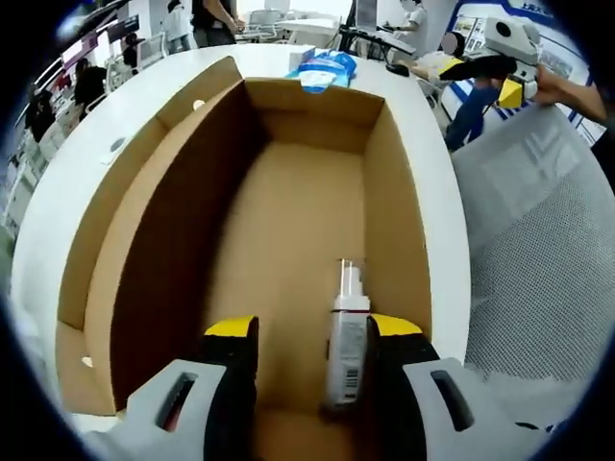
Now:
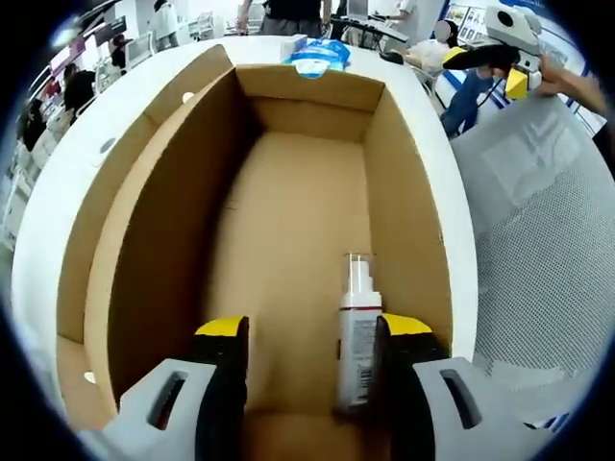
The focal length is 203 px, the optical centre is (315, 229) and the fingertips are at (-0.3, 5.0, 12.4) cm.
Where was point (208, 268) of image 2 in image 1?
[212, 269]
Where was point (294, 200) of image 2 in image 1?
[295, 207]
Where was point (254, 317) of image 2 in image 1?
[261, 318]
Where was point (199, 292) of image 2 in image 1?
[203, 292]
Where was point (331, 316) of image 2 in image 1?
[321, 318]
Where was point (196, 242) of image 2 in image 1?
[202, 244]
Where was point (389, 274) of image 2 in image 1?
[379, 278]
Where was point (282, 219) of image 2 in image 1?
[284, 225]
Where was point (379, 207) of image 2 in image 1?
[373, 217]
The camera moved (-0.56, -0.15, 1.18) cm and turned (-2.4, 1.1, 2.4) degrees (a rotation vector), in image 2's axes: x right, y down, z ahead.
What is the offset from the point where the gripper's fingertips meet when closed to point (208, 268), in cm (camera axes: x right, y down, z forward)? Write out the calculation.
Match in image 1: (212, 269)
Lens distortion: too large to triangulate
Depth by eye ~ 14.4 cm
Right of the camera ~ -8.5 cm
Down from the camera ~ 3.1 cm
Offset = (right, down, depth) - fingertips = (-8.5, 3.1, 14.4) - (-0.3, 5.0, 12.4) = (-8.2, -1.9, 2.0) cm
Between the fingers? no
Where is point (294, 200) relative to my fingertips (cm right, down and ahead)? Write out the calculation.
Match in image 1: (295, 207)
Lens distortion: small
With the camera's turn undone = (295, 207) rotated by (2.4, -1.1, -2.4) degrees = (290, 199)
Parallax in x = 290 - 294 = -4 px, too small to triangulate
Depth by eye ~ 18.2 cm
Right of the camera = (x - centre x) * depth / focal length = (294 - 315) * 18.2 / 203 = -1.9 cm
Down from the camera = (y - centre y) * depth / focal length = (200 - 229) * 18.2 / 203 = -2.6 cm
Offset = (right, down, depth) - fingertips = (-1.9, -2.6, 18.2) - (-0.3, 5.0, 12.4) = (-1.6, -7.6, 5.8) cm
Between the fingers? no
